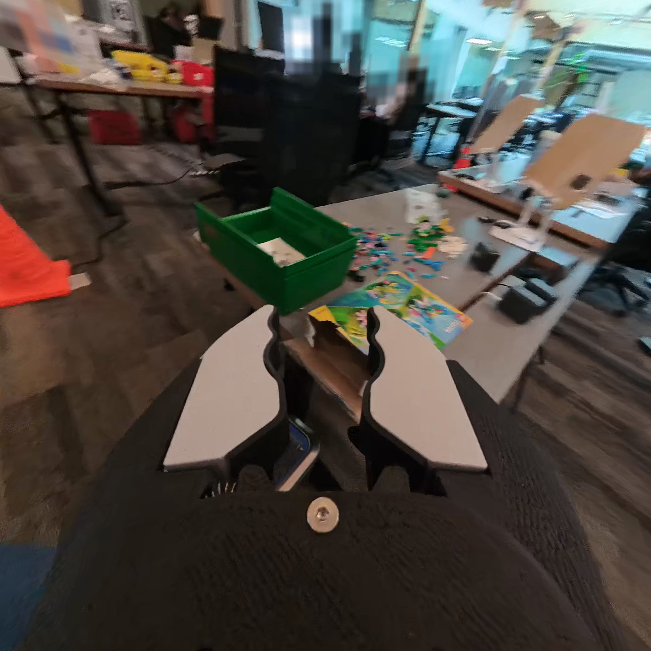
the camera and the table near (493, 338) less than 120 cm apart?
yes
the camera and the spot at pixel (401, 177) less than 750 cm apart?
yes
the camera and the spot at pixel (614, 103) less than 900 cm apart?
yes
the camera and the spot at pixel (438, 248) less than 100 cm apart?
yes
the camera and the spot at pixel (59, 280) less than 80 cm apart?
no
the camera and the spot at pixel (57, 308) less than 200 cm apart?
yes
